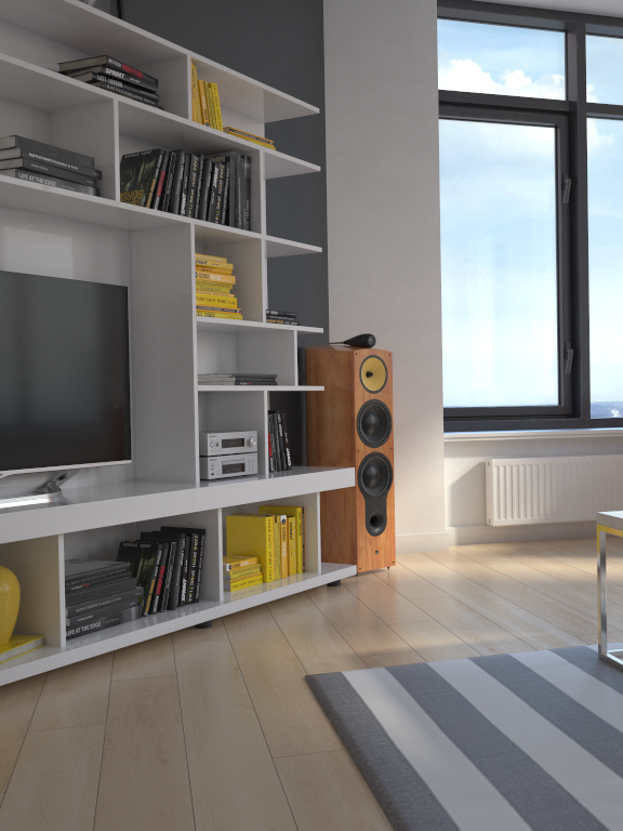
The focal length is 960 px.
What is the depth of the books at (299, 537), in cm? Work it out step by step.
Endpoints: (288, 505), (291, 574)
True span ≈ 28.8 cm
Apparent span = √((291 − 288)² + (574 − 505)²) = 69 px
Depth = focal length × true span ÷ apparent span = 960 × 28.8 ÷ 69 = 400.7 cm
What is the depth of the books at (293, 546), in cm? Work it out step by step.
Endpoints: (292, 512), (294, 573)
True span ≈ 25.2 cm
Apparent span = √((294 − 292)² + (573 − 512)²) = 61 px
Depth = focal length × true span ÷ apparent span = 960 × 25.2 ÷ 61 = 396.6 cm
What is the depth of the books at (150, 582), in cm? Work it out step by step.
Endpoints: (144, 540), (154, 612)
True span ≈ 25.2 cm
Apparent span = √((154 − 144)² + (612 − 540)²) = 73 px
Depth = focal length × true span ÷ apparent span = 960 × 25.2 ÷ 73 = 331.4 cm
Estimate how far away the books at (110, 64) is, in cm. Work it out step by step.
Endpoints: (58, 63), (157, 80)
True span ≈ 34.7 cm
Apparent span = √((157 − 58)² + (80 − 63)²) = 100 px
Depth = focal length × true span ÷ apparent span = 960 × 34.7 ÷ 100 = 333.1 cm
